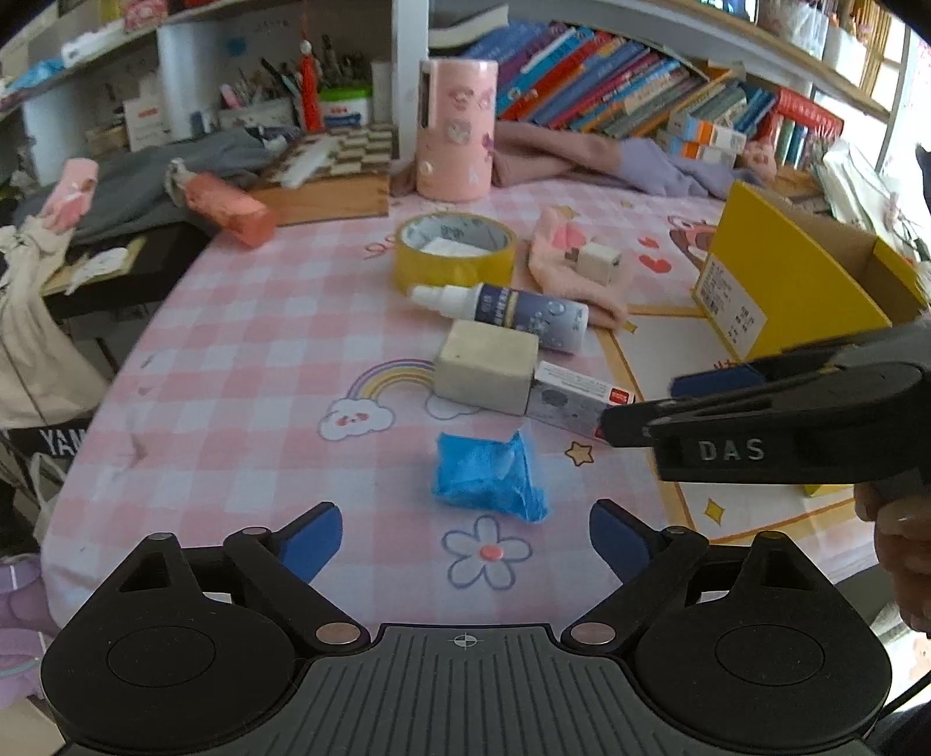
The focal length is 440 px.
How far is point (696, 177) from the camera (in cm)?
54.0
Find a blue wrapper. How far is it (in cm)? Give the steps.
Position in the image: (480, 473)
Edge pixels: (437, 468), (532, 477)
Size in the image = √((532 − 437)² + (477 − 468)²) = 95 px
Actual size ≈ 4.3 cm
Depth = focal length × actual size ÷ size in the image = 440 × 4.3 ÷ 95 = 19.9 cm
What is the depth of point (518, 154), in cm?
49.1
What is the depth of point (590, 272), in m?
0.320
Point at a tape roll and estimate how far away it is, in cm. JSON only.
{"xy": [457, 258], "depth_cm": 27.6}
